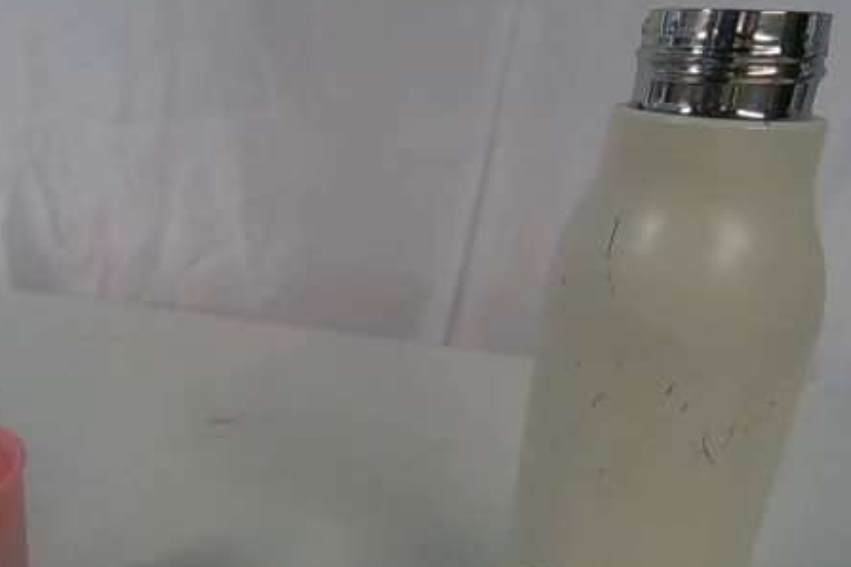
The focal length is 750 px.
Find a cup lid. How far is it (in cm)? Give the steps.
Location: (732, 65)
Opposite edges: (727, 116), (734, 10)
Apparent size = √((734 - 727)² + (116 - 10)²) = 106 px
Actual size ≈ 2.2 cm
Depth = focal length · actual size / apparent size = 750 · 2.2 / 106 = 15.6 cm
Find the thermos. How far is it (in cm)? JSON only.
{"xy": [674, 442], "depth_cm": 17.9}
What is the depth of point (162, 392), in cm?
48.7
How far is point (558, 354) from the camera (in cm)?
19.5
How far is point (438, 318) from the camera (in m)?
0.62
